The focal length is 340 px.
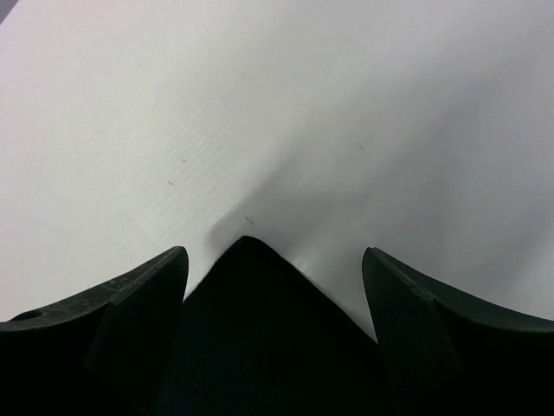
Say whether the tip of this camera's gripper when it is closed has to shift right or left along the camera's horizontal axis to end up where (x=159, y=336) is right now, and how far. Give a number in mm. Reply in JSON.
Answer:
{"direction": "left", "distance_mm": 36}

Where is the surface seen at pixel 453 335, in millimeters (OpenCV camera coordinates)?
(37, 25, 69)

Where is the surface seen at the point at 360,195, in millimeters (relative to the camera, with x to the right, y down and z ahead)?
(39, -7, 152)

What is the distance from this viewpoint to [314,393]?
0.161m

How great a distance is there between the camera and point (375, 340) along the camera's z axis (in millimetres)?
154

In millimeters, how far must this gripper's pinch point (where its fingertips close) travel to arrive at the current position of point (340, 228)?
36

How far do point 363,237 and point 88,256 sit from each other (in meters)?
0.151

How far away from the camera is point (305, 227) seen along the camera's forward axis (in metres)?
0.159

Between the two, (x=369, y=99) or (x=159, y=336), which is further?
(x=369, y=99)

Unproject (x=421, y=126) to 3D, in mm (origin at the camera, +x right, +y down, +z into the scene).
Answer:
(63, -36, 144)

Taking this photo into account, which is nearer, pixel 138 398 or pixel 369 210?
pixel 138 398

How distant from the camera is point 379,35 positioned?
146 millimetres

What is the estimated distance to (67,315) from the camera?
2.92 inches

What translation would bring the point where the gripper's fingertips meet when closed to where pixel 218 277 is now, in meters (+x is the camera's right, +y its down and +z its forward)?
(-0.025, 0.014, 0.021)

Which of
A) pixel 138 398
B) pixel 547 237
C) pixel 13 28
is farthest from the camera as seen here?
pixel 13 28

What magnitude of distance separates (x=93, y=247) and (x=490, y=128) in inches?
8.09

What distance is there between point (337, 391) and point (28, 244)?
7.61 inches

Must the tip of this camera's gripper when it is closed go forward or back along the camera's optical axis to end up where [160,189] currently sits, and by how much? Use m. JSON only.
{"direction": "forward", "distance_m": 0.027}

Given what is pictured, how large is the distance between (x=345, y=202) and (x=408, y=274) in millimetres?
56

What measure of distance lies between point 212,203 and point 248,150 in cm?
3.2

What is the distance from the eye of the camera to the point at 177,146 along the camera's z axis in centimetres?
17.3

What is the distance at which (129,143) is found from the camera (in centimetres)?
17.9

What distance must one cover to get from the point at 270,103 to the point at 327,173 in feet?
0.141

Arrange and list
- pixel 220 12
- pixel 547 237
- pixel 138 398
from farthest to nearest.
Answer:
pixel 220 12, pixel 547 237, pixel 138 398

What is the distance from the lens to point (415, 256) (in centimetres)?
14.8

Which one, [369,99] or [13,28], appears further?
[13,28]

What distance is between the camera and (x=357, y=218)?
153mm
